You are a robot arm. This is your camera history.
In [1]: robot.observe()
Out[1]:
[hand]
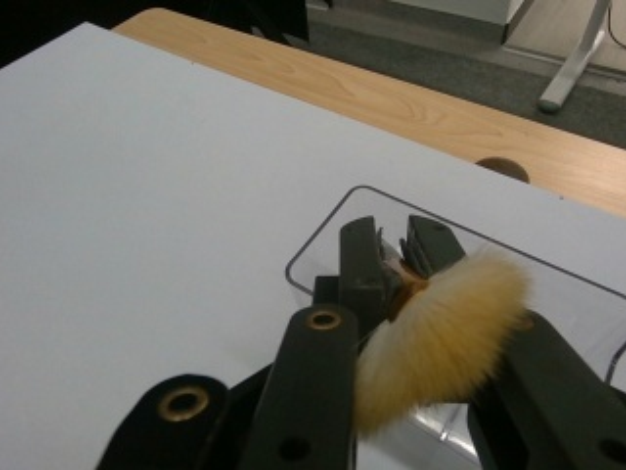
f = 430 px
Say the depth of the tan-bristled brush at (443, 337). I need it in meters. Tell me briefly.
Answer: That's 0.068 metres.
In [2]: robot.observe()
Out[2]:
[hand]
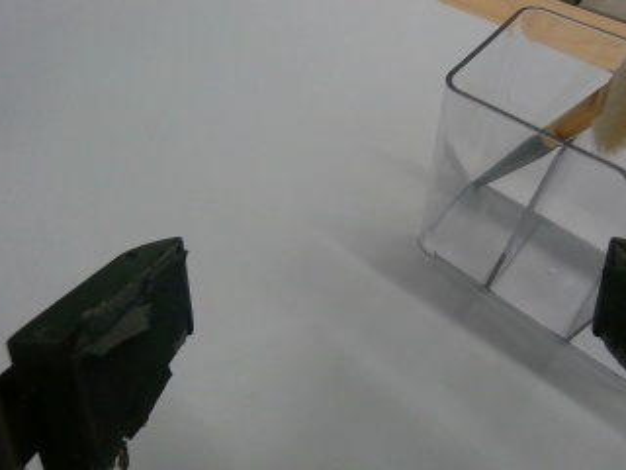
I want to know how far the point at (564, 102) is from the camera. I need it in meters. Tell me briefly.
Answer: Around 0.169 metres.
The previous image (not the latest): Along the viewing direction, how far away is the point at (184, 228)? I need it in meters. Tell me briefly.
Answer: I'd estimate 0.338 metres.
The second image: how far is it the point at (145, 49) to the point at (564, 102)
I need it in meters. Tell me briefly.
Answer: Estimated: 0.298 metres.
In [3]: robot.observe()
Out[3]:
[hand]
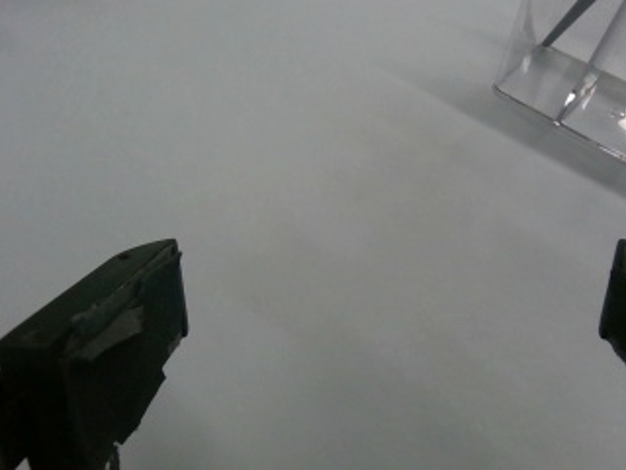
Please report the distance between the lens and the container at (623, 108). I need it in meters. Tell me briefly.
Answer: Roughly 0.196 metres.
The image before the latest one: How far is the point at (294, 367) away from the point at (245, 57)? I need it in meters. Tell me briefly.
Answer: 0.232 metres
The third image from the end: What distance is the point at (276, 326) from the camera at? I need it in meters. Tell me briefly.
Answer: It's about 0.277 metres away.
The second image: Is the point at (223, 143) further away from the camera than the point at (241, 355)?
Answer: yes
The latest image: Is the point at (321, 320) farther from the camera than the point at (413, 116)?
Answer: no
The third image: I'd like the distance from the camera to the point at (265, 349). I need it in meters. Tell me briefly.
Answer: 0.178 metres or so.
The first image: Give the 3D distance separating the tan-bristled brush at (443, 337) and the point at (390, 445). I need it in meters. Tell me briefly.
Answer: The distance is about 0.185 metres.
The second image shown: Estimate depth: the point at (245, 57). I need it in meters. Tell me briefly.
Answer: The point at (245, 57) sits about 0.319 metres away.
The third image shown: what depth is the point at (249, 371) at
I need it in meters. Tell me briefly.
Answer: Looks like 0.175 metres.
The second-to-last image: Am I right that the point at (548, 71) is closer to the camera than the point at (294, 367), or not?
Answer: yes
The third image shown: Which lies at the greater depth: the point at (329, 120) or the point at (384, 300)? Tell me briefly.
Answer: The point at (329, 120) is the farther one.
